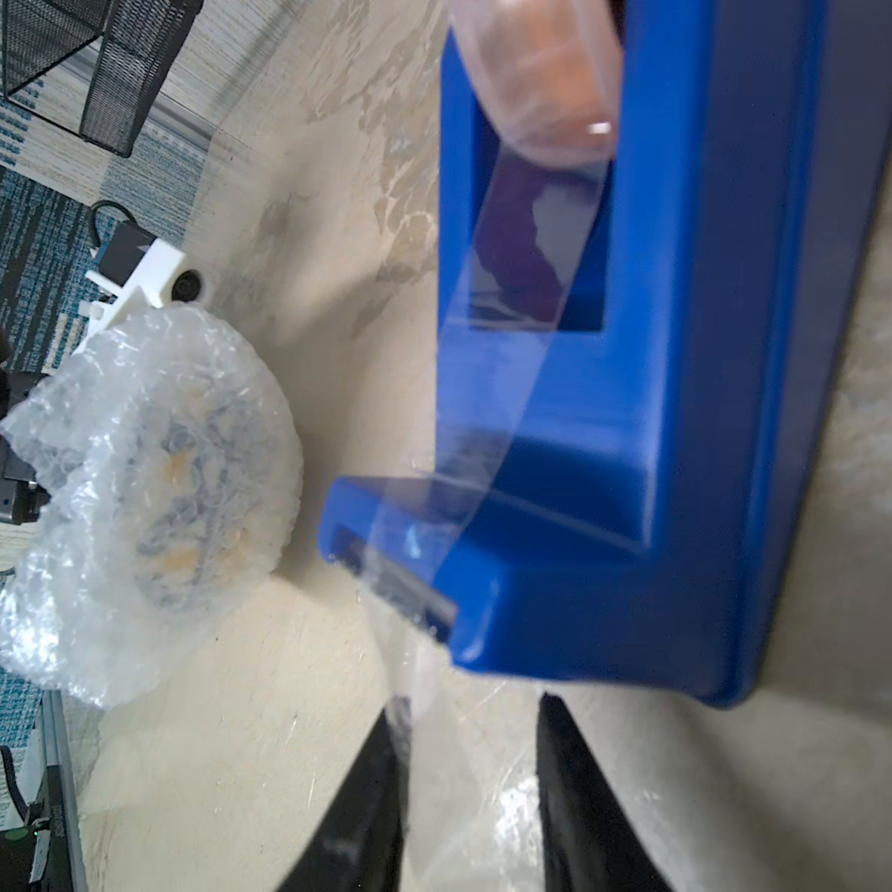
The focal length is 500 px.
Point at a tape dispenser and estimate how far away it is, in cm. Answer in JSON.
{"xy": [693, 385], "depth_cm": 6.6}
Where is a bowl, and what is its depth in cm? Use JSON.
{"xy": [198, 480], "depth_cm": 17.6}
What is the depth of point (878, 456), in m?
0.09
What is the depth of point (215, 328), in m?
0.17
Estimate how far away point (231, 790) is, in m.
0.23
